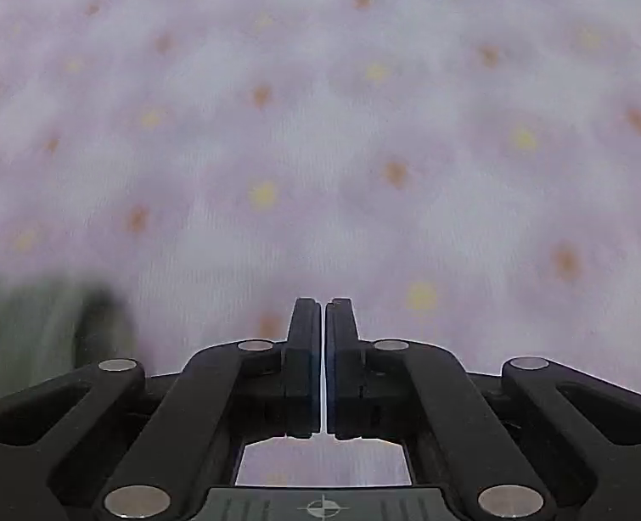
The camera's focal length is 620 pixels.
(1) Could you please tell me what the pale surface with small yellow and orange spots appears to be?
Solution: It appears to be a piece of fabric in pale white and lilac with small yellow and orange spots.
(2) Which sits further from the lens, the spot at pixel 498,30 or the point at 341,349?
Solution: The spot at pixel 498,30 is further.
(3) Can you tell how far the point at 494,229 is from the camera?
Solution: About 0.240m.
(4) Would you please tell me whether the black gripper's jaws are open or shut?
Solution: Nearly fully shut
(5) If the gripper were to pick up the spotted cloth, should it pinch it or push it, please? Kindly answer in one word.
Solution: Pinch
(6) Check which of the point at 230,165 and the point at 632,226 is farther from the camera.
Solution: The point at 230,165 is more distant.
